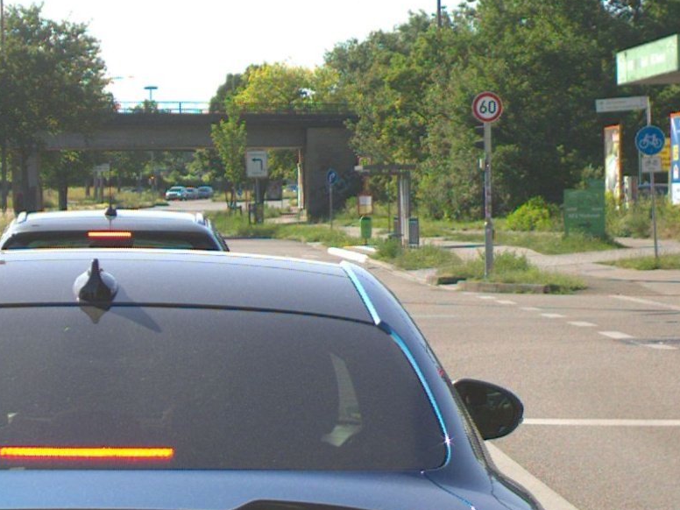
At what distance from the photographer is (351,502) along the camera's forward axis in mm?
4948

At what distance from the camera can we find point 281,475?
4663 millimetres

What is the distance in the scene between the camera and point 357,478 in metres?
4.78

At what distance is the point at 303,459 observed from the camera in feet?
16.5

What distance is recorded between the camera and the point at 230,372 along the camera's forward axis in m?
5.28

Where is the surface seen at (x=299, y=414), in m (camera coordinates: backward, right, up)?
(-5.18, -0.07, -0.27)

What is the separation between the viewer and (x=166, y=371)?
5.15 m

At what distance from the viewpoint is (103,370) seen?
4973mm

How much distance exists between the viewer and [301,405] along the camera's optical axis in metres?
5.17

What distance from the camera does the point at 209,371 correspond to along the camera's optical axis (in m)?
5.24
